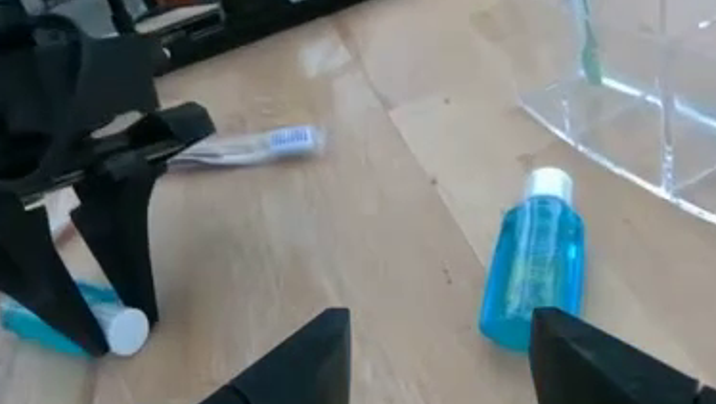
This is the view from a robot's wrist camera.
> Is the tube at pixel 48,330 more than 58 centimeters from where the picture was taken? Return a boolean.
false
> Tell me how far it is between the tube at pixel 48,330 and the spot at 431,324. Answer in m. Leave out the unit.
0.191
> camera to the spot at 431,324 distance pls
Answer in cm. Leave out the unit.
25.9
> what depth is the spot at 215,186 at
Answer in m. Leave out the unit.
0.396
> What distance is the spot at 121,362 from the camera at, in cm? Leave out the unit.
29.5
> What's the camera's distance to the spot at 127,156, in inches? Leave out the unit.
11.9
